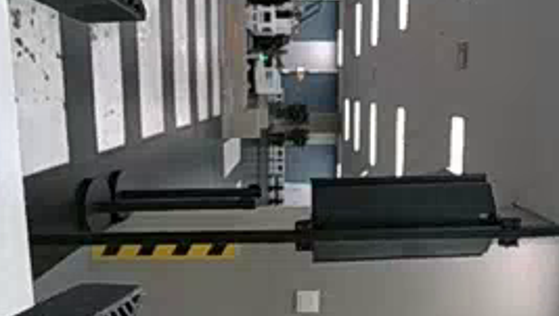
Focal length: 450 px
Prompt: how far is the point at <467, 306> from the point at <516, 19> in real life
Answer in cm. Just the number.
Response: 210

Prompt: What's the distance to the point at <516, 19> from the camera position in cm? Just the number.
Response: 321

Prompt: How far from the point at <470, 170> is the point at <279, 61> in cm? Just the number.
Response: 702

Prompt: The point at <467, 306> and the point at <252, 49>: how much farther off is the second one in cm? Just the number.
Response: 748

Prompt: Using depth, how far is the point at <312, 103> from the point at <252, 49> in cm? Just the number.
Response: 200

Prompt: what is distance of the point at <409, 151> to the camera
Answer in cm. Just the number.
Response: 616

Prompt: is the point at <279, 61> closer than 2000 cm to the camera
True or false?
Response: true

